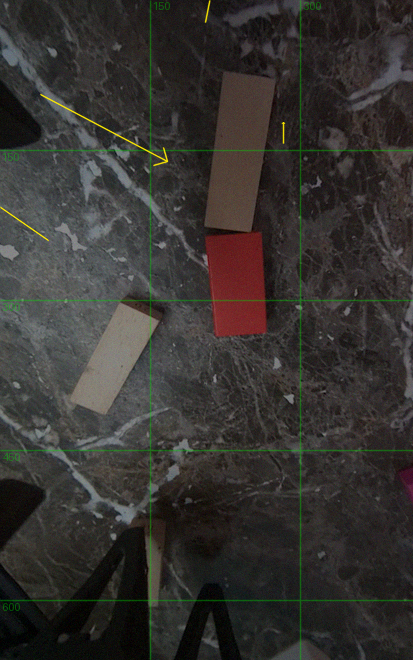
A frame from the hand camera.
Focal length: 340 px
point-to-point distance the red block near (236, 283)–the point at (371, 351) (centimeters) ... 10
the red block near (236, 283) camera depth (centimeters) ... 20
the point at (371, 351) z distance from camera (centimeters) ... 23
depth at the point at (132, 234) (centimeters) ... 20
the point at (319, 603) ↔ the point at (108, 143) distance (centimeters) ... 39
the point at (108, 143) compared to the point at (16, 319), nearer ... point at (108, 143)
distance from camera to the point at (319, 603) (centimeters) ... 31
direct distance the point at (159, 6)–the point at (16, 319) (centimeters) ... 19
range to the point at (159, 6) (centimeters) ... 16
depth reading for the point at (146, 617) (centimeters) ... 20
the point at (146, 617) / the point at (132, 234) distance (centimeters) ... 21
